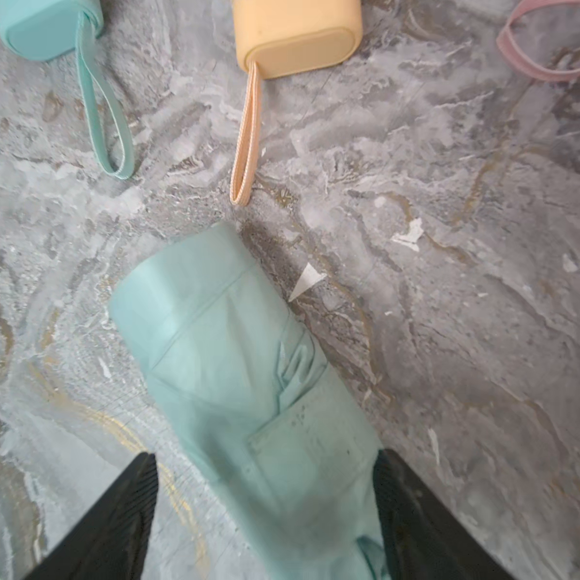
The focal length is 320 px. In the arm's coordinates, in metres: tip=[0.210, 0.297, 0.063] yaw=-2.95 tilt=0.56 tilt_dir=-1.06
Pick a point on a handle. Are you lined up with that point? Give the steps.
Handle: pixel (89, 71)
Where the gripper would land: (280, 450)
Gap right in the image: about -0.102 m
Gap up in the image: about 0.153 m
Image right, in the arm's axes = (cos(yaw), sin(yaw)) = (cos(-2.95), sin(-2.95)) = (-0.982, -0.190)
Image up, in the arm's axes = (-sin(yaw), cos(yaw)) = (0.190, -0.982)
Move = gap right * image right + gap up * image up = -0.102 * (-0.982, -0.190) + 0.153 * (0.190, -0.982) = (0.129, -0.131) m
New position = tip + move = (0.210, 0.297) + (0.129, -0.131) = (0.339, 0.166) m
Length of the move = sqrt(0.129^2 + (-0.131)^2) = 0.184 m
Lined up (within 0.02 m)? 0.184 >= 0.02, so no
